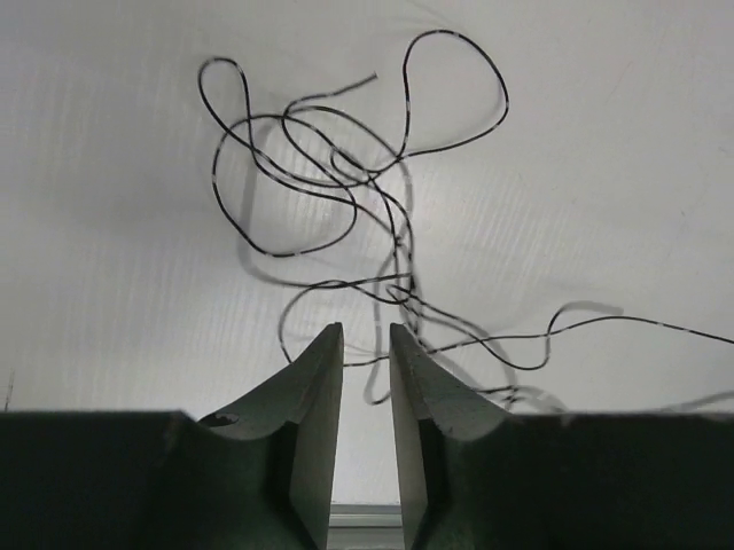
Less than 10 cm from the camera: is that where the surface at (135, 328) is?
(A) No
(B) Yes
Answer: (A) No
Now find how far the surface at (623, 71) is from the surface at (442, 296).
(A) 8.2 cm
(B) 15.2 cm
(C) 52.3 cm
(D) 28.2 cm
Answer: (B) 15.2 cm
Estimate the distance from the camera to the surface at (383, 508).
(A) 28.0 cm
(B) 56.9 cm
Answer: (A) 28.0 cm
Can you tell how far the surface at (31, 268) is from the camera?
(A) 2.8 cm
(B) 5.2 cm
(C) 9.7 cm
(D) 18.1 cm
Answer: (D) 18.1 cm
Looking at this photo, what's the depth of the surface at (197, 100)?
(A) 33.3 cm
(B) 18.1 cm
Answer: (B) 18.1 cm
Seen from the camera, which is farther off, the surface at (466, 405) or the surface at (623, 71)?
(A) the surface at (623, 71)
(B) the surface at (466, 405)
Answer: (A) the surface at (623, 71)
Depth to the surface at (442, 296), please.
(A) 24.4 cm
(B) 46.5 cm
(C) 88.6 cm
Answer: (A) 24.4 cm
Taking depth into account, what's the distance between the surface at (197, 100) and the surface at (466, 405)?
(A) 56.5 cm
(B) 105.0 cm
(C) 16.3 cm
(D) 30.4 cm
Answer: (C) 16.3 cm
